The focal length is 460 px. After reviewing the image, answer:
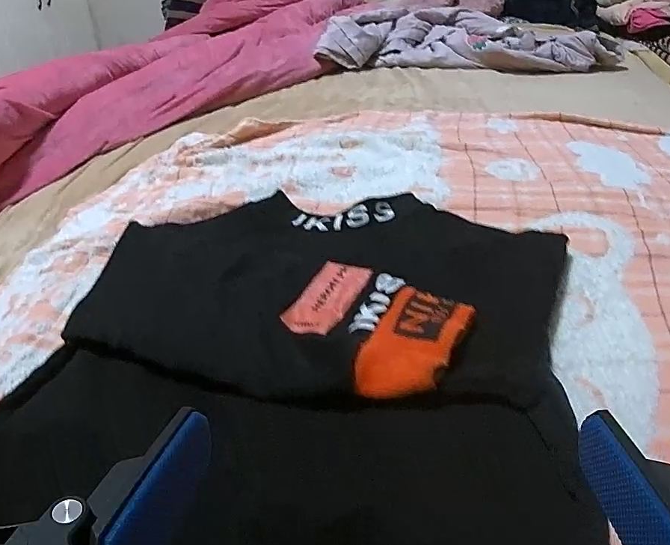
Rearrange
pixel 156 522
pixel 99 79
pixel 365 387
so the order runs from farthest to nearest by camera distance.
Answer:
pixel 99 79 > pixel 365 387 > pixel 156 522

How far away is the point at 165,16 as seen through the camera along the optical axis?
1898mm

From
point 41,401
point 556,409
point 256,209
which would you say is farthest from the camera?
point 256,209

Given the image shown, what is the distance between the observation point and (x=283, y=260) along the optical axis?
1.230 ft

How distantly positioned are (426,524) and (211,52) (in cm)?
108.6

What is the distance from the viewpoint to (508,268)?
0.317 meters

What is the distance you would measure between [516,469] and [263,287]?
0.224m

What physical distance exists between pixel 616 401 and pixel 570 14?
177.3 centimetres

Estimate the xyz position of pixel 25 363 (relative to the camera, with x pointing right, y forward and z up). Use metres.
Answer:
(-0.287, 0.346, -0.078)

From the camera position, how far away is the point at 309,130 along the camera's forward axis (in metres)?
0.666

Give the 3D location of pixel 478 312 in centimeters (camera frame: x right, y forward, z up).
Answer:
(9.4, 28.9, -2.6)

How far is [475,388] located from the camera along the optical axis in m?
0.242

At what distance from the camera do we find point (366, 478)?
0.216 meters

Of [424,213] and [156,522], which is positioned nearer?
[156,522]

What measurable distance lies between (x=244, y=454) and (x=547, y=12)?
1872 millimetres

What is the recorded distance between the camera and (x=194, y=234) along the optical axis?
0.434 metres

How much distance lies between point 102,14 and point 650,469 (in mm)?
3202

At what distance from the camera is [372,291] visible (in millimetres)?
323

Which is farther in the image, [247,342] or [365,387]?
[247,342]

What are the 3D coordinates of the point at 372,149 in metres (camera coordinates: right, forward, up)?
(0.044, 0.566, 0.155)

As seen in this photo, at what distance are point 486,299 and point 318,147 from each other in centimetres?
37.8

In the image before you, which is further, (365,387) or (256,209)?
(256,209)

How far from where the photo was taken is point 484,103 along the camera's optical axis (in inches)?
27.57
